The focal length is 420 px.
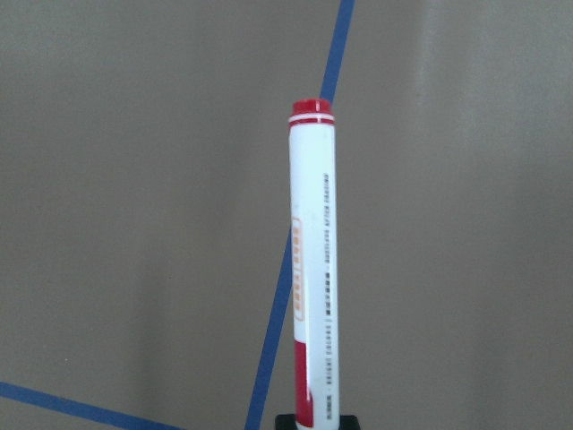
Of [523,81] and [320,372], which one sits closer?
[320,372]

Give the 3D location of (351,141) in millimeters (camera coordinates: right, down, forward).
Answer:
(46, -53, 292)

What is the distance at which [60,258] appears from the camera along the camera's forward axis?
29.6cm

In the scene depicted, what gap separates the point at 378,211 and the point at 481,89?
0.11 m

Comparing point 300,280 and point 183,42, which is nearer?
point 300,280

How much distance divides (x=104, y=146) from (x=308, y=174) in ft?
0.76

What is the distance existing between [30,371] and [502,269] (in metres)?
0.34

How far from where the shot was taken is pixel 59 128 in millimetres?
300

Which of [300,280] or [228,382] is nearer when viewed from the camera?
[300,280]

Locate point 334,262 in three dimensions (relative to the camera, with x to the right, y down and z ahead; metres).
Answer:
(0.014, 0.013, 0.119)

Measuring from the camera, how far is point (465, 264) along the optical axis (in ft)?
0.94

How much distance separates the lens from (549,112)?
0.944 feet

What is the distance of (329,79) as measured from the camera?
295 mm

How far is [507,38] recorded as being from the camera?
29.1 cm

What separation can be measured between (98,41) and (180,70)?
65 millimetres

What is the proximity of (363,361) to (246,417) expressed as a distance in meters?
0.09

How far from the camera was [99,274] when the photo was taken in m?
0.29

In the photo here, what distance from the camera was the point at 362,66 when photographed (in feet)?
0.96

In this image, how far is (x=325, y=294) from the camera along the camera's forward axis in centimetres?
11.8

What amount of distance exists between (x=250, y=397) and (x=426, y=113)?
23.2 cm

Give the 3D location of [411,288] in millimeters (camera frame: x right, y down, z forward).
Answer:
(86, 49, 286)
